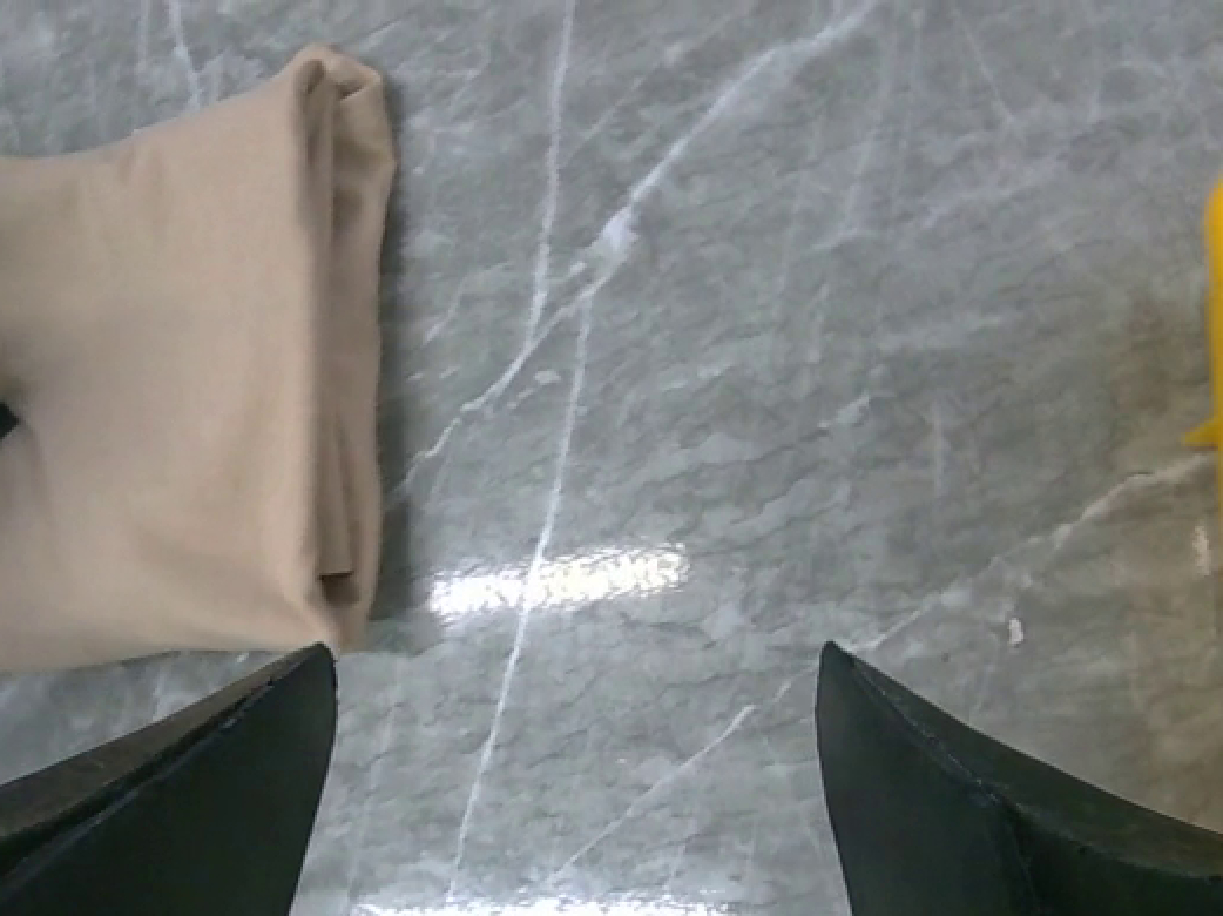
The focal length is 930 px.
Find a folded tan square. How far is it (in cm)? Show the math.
Location: (139, 447)
Opposite edges: (115, 144), (115, 661)
Span in the image = 661 − 144 = 517 px
True span ≈ 20.5 cm
Distance from the camera = focal length × true span / span in the image = 930 × 20.5 / 517 = 36.9 cm
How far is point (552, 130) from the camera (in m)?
0.33
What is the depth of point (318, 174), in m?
0.34
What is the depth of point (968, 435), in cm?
28.3
